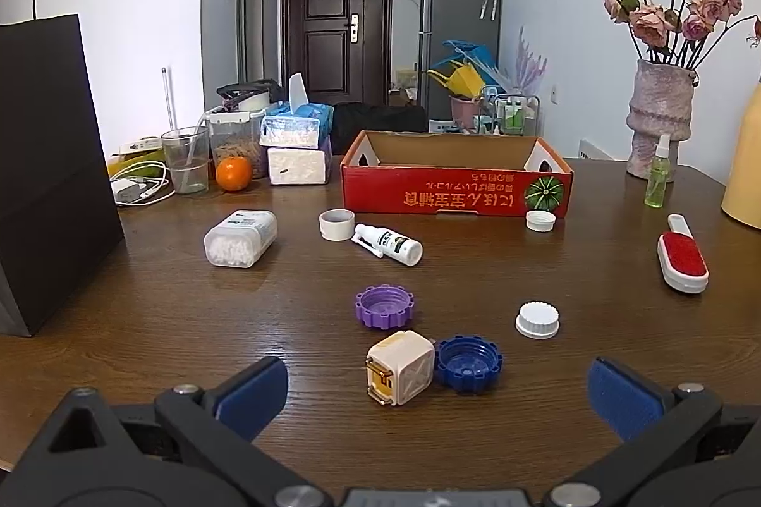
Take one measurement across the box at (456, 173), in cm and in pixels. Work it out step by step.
Actual size ≈ 32.1 cm
Endpoints: (341, 171), (572, 177)
Size in the image = sqrt((572 - 341)^2 + (177 - 171)^2) = 231 px
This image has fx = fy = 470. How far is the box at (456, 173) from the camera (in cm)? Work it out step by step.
Depth = focal length * actual size / size in the image = 470 * 32.1 / 231 = 65.3 cm
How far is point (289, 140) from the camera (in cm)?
73.1
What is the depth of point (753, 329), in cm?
42.6
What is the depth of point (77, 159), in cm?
45.1
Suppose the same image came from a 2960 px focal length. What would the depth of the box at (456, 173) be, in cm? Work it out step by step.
Depth = focal length * actual size / size in the image = 2960 * 32.1 / 231 = 411.3 cm
